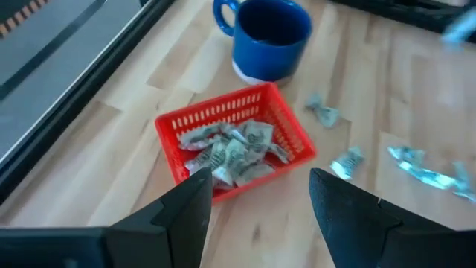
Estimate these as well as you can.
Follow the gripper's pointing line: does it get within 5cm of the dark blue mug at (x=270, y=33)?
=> no
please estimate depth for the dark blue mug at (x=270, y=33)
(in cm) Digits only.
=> 37.9
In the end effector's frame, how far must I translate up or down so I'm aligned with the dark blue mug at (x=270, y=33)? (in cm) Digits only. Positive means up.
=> 7.9
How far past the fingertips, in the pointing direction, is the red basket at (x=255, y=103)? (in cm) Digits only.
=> 22.0
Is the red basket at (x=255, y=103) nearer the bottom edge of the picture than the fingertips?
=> no
